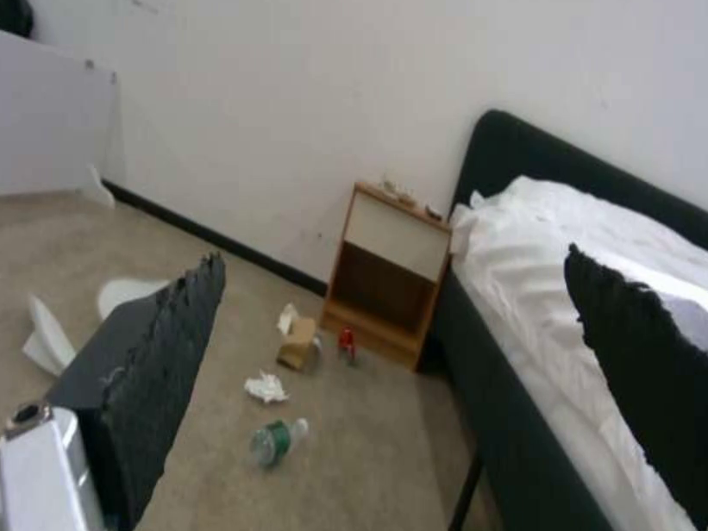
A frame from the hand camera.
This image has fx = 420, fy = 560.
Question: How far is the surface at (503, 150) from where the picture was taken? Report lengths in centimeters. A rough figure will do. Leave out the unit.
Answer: 174

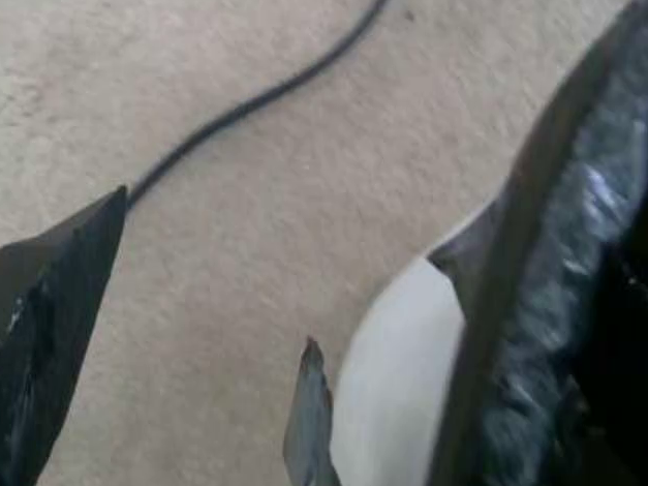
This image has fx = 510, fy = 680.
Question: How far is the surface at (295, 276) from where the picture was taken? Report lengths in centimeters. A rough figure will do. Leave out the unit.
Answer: 33

